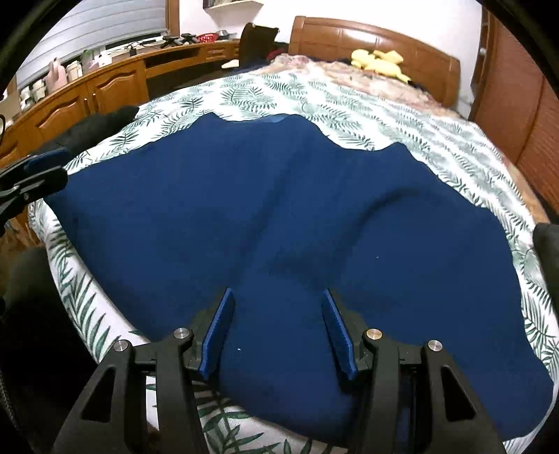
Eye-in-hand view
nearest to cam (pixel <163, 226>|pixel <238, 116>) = pixel <163, 226>
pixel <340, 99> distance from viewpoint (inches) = 20.4
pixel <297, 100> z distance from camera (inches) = 18.1
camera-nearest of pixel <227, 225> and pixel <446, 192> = pixel <227, 225>
